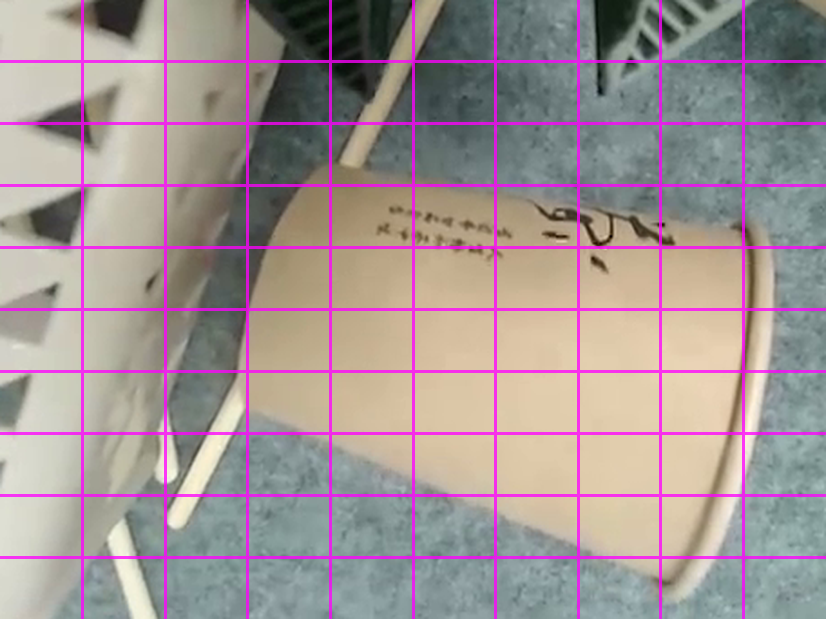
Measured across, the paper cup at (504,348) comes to 6 centimetres.
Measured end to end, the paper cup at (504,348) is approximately 9 centimetres.
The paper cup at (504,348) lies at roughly 14 centimetres from the camera.
